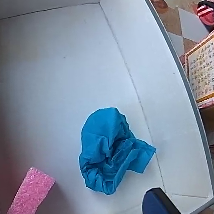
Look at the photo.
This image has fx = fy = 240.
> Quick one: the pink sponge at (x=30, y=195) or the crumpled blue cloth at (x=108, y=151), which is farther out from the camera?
Farther: the crumpled blue cloth
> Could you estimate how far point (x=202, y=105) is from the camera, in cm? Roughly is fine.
The depth is 23 cm.
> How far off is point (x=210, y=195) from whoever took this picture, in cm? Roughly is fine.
20 cm.
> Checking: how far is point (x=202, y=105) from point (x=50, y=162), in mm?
My estimate is 174 mm.
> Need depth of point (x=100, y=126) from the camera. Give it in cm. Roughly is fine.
Approximately 23 cm.
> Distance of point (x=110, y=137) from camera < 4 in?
no
